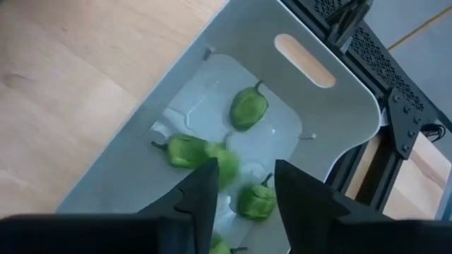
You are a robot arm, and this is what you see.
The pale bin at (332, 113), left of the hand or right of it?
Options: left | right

right

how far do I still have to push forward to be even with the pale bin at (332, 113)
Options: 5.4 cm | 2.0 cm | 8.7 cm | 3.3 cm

8.7 cm

